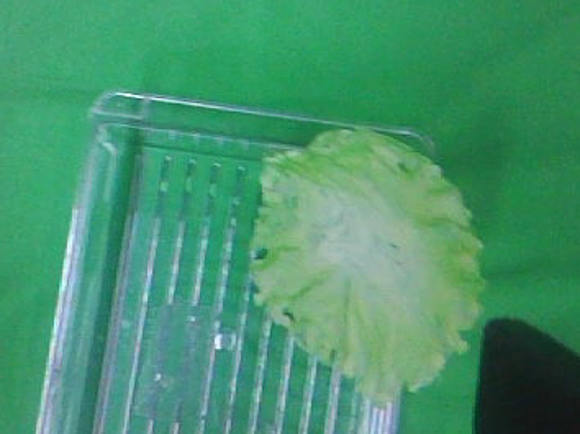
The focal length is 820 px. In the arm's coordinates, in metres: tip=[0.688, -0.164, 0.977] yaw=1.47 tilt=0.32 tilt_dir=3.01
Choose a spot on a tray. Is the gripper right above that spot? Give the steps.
Tray: pixel (172, 379)
Where the gripper would land: (176, 222)
Offset right in the image ~ -0.001 m
Offset up in the image ~ -0.067 m
Image right, in the arm's axes = (cos(yaw), sin(yaw)) = (cos(1.47), sin(1.47)) = (0.101, 0.995)
Image up, in the arm's axes = (-sin(yaw), cos(yaw)) = (-0.995, 0.101)
Move = offset right * image right + offset up * image up = -0.001 * (0.101, 0.995) + (-0.067) * (-0.995, 0.101) = (0.067, -0.008) m
Goal = tip + move = (0.688, -0.164) + (0.067, -0.008) = (0.755, -0.172) m
Length of the move = sqrt(0.067**2 + (-0.008)**2) = 0.067 m
Lined up (within 0.02 m)? 0.067 >= 0.02, so no
